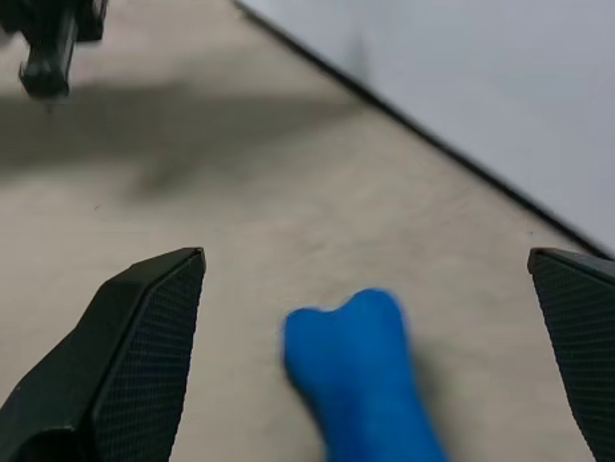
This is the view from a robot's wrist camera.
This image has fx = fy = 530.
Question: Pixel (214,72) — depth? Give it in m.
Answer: 0.282

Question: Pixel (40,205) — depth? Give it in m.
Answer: 0.207

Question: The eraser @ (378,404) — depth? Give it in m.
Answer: 0.131

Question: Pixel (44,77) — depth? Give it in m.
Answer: 0.165

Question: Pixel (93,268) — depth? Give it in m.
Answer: 0.187

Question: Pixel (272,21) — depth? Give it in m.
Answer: 0.300

